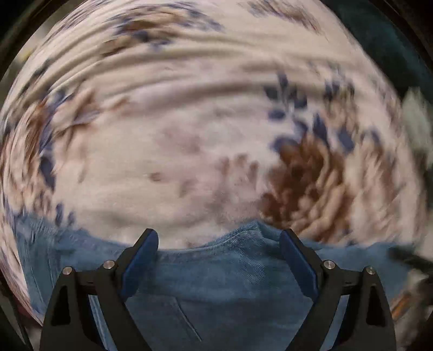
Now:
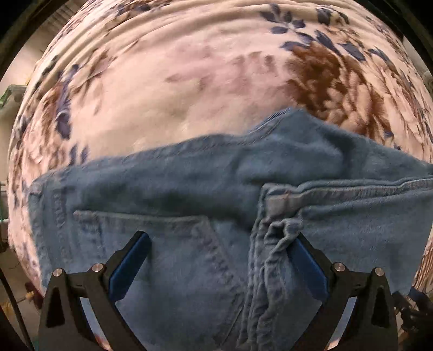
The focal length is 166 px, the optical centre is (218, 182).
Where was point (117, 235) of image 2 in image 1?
hidden
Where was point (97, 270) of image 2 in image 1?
on the gripper
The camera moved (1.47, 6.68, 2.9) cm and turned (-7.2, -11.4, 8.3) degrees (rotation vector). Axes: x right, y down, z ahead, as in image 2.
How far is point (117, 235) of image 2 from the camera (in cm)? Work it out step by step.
Same point in image 1: hidden, so can't triangulate
Depth by eye ≈ 10.3 cm
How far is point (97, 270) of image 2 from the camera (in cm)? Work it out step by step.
Same point in image 1: it moves with the camera, so can't triangulate
Depth by eye ≈ 5.7 cm
